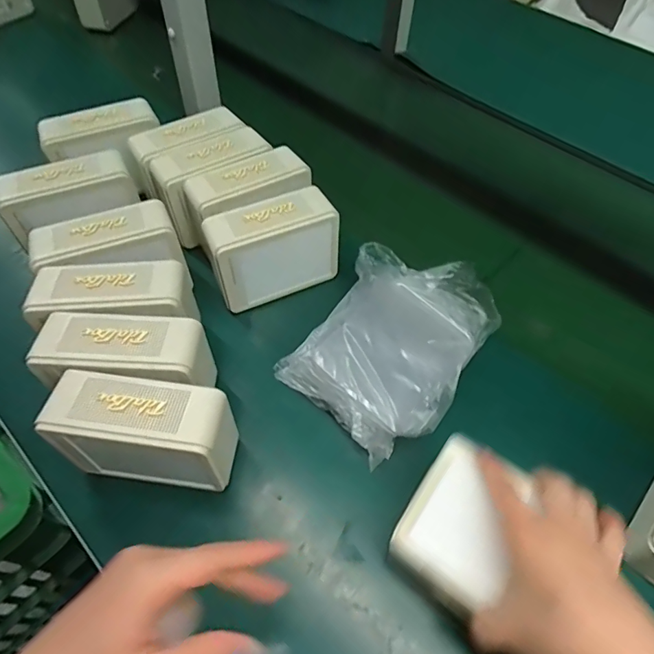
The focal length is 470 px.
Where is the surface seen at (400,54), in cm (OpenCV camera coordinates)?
(13.6, -50.7, 86.7)

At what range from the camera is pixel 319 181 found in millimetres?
680

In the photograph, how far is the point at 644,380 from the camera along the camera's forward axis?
1.866 ft

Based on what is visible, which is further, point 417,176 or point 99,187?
point 417,176

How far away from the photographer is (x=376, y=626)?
1.221ft

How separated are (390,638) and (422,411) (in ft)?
0.600

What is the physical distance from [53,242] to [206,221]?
0.147 meters

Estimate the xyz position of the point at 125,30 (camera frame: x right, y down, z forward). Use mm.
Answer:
(-402, -590, 927)

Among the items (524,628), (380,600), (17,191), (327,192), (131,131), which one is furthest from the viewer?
(327,192)

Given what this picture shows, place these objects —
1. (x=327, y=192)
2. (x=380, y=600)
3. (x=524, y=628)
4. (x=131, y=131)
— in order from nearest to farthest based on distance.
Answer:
(x=524, y=628) < (x=380, y=600) < (x=131, y=131) < (x=327, y=192)

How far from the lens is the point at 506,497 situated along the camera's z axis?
0.332 m

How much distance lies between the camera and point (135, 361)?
15.20 inches

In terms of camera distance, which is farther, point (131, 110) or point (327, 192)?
point (327, 192)

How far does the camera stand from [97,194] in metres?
0.515

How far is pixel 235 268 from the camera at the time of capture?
18.85 inches

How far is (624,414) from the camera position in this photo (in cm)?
57.2

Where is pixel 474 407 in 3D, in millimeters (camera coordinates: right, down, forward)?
(199, 109, 628)

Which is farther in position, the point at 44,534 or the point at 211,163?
the point at 211,163

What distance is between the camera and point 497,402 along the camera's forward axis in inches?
24.62

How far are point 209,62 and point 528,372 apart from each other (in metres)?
0.575

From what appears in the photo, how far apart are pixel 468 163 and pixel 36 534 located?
0.813 meters

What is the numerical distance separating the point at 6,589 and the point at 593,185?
98.3cm

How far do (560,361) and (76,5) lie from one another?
3.148 feet
